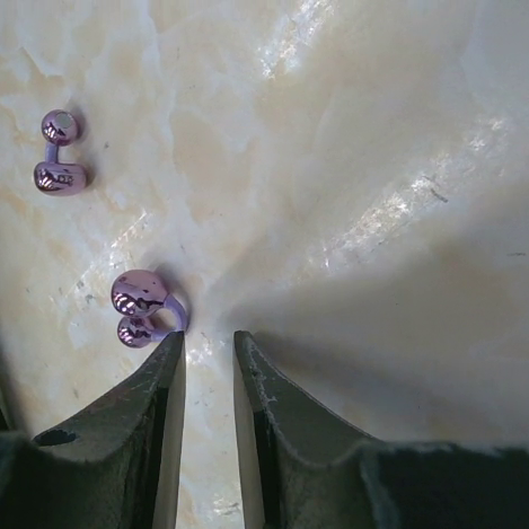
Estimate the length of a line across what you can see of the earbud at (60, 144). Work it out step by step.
Actual size: about 2.9 cm
Edges: (60, 111), (60, 195)
Apparent size = 195 - 111 = 84 px
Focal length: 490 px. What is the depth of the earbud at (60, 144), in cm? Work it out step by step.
Depth = focal length * actual size / apparent size = 490 * 2.9 / 84 = 16.9 cm
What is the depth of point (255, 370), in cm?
10.8
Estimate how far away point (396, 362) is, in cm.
12.3
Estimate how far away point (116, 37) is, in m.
0.156
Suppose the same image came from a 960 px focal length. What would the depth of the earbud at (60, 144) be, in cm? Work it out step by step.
Depth = focal length * actual size / apparent size = 960 * 2.9 / 84 = 33.1 cm
